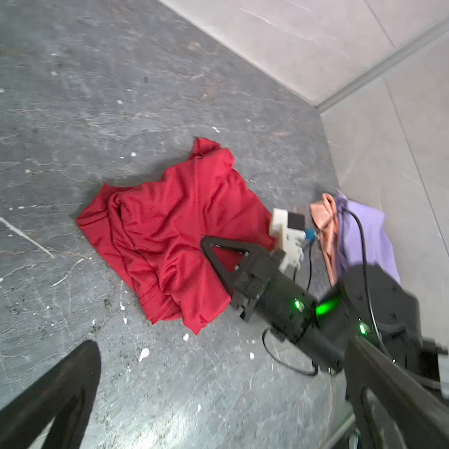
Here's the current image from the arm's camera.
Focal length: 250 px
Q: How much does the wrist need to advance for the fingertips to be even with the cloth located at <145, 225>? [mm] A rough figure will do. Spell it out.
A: One hundred ninety-three millimetres.
